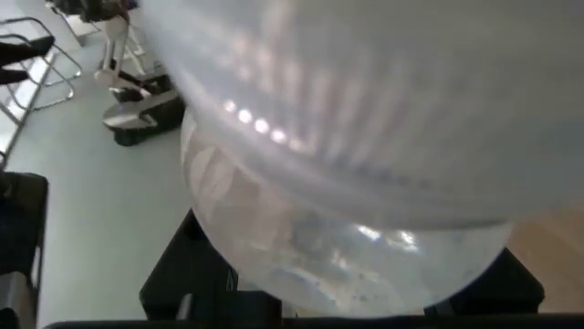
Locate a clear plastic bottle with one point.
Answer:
(365,183)

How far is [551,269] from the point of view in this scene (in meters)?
0.375

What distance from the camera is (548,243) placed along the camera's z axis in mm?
400
